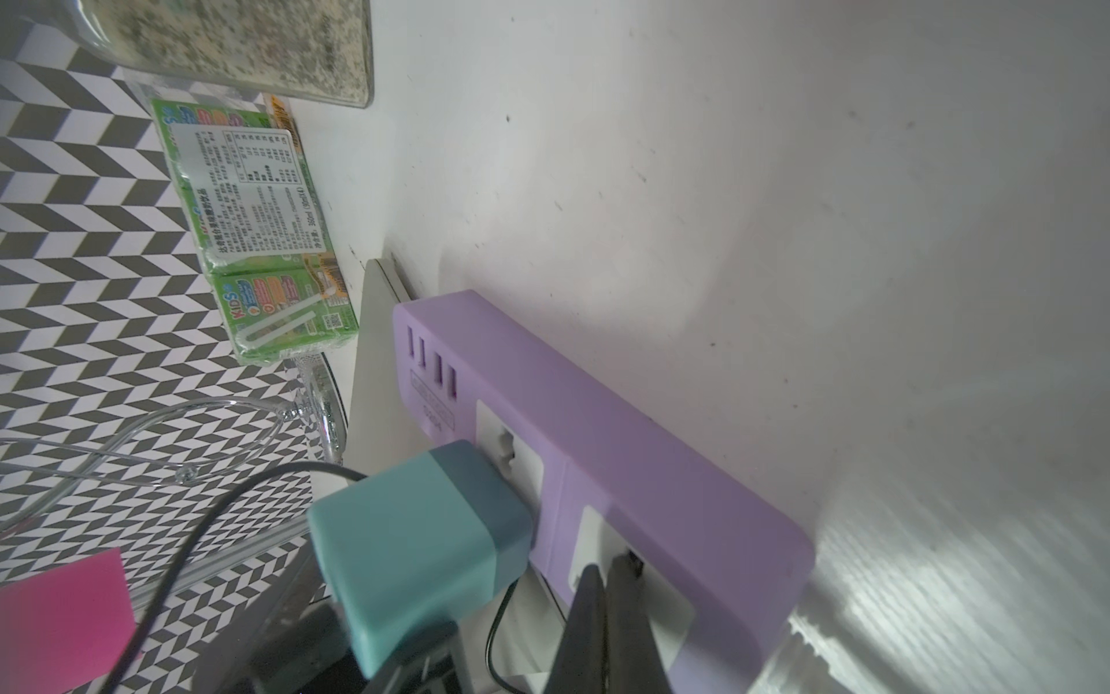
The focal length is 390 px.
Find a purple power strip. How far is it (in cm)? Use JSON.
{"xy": [726, 547], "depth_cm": 8.2}
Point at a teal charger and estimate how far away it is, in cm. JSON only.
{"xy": [422, 538], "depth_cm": 10.1}
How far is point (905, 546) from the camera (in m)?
0.078
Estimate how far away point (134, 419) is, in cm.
49.3
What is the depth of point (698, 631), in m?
0.079
